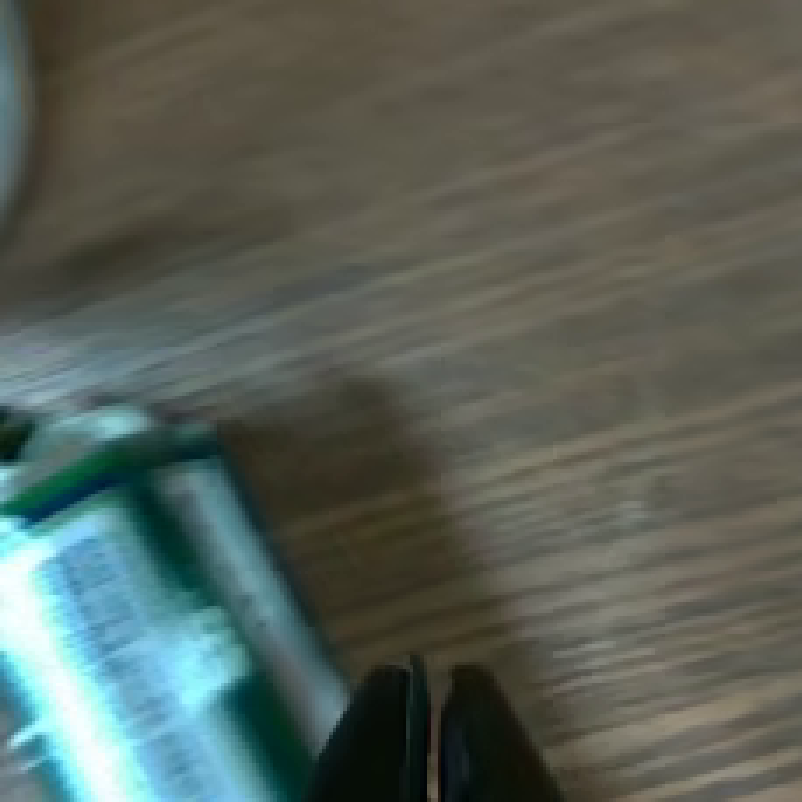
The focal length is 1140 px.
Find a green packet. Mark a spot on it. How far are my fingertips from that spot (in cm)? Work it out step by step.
Where the fingertips would meet: at (428, 717), depth ≈ 9.5 cm
Green packet: at (103, 583), depth ≈ 11.6 cm
Forward = object depth − fingertip depth = 11.6 − 9.5 = 2.1 cm
Right of the fingertips ≈ -3.3 cm
Down from the fingertips ≈ -0.6 cm
Distance = √(forward² + right² + down²) = √(2.1² + (-3.3)² + (-0.6)²) = 4.0 cm
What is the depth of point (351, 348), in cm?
13.9
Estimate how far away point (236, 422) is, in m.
0.142
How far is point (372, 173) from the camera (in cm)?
13.9
